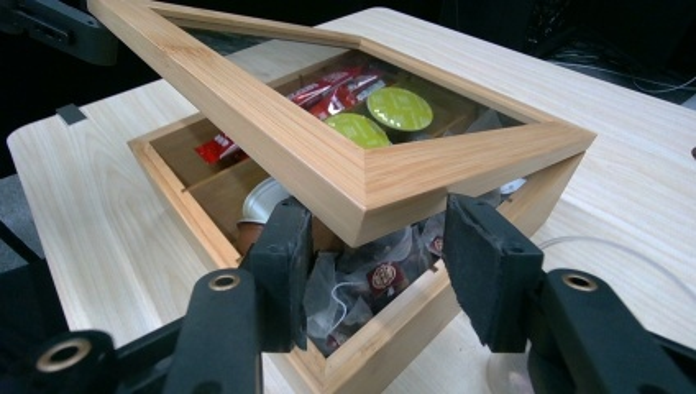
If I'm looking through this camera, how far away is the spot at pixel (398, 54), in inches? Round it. 13 in
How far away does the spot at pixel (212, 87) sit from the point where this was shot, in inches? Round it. 5 in
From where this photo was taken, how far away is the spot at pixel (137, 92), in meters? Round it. 0.46 m
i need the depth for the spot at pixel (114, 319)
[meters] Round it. 0.24 m
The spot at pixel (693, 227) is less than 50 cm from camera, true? Yes
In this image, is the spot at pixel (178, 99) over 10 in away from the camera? Yes
